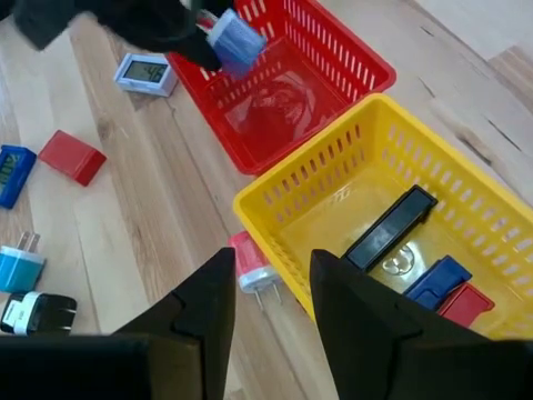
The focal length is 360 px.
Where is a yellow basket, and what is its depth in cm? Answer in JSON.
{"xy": [318, 199], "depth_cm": 25.6}
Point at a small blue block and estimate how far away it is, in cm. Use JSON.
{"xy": [429, 290], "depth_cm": 19.0}
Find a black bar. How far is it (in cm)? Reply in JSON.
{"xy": [409, 211], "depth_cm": 20.8}
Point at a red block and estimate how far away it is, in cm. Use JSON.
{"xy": [68, 155], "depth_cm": 33.6}
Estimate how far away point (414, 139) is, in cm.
20.9
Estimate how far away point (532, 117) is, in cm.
24.2
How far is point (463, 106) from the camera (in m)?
0.26
